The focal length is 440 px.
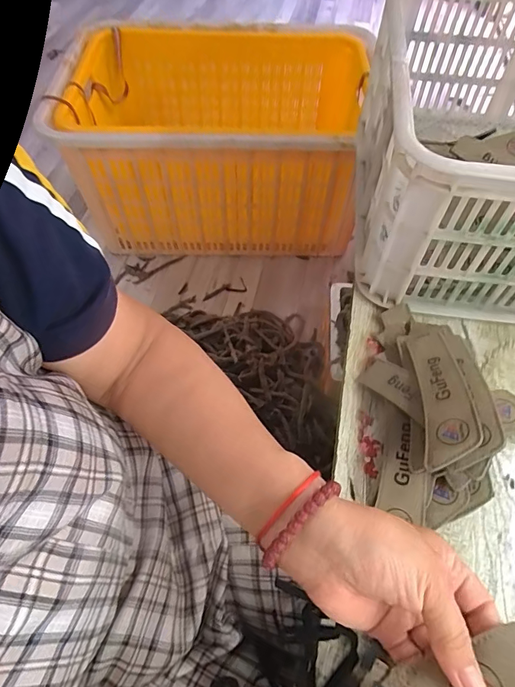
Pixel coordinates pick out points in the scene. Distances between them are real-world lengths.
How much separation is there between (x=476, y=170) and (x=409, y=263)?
122mm

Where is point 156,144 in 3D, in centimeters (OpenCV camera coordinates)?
(-23.3, -45.9, 100.5)

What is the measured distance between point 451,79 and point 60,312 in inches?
28.70

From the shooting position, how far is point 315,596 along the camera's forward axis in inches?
9.75

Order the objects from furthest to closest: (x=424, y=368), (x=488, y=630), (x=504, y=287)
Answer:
(x=504, y=287) > (x=424, y=368) > (x=488, y=630)

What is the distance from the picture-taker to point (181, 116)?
1.505 meters

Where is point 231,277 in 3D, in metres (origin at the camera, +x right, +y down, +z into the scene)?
(-0.077, -0.198, 1.304)

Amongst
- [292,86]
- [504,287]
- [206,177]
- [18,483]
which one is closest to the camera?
[18,483]

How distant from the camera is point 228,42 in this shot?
1.400 metres

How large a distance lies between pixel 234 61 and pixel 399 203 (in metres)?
1.305

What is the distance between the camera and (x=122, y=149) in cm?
102.3

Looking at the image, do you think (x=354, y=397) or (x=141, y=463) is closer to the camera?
(x=141, y=463)

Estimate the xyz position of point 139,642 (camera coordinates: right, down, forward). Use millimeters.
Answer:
(-88, 224, 326)

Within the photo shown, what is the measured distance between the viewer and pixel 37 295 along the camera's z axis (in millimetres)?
216

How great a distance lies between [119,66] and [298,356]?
107.2 cm

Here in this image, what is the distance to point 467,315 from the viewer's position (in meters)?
0.514

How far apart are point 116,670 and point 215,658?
0.090m

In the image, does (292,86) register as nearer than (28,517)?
No

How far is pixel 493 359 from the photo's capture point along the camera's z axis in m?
0.489

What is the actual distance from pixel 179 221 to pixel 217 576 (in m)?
1.023

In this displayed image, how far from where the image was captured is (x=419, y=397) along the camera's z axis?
40.3cm

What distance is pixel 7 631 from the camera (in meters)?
0.196
